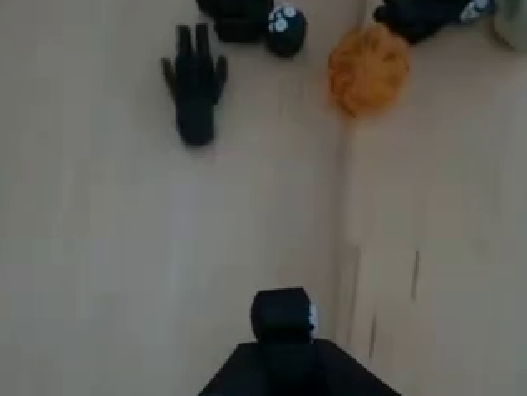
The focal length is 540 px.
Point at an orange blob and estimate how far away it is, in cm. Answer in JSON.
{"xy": [368, 57], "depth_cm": 15.0}
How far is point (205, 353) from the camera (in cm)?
15.4
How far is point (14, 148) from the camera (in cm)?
16.5
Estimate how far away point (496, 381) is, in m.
0.148
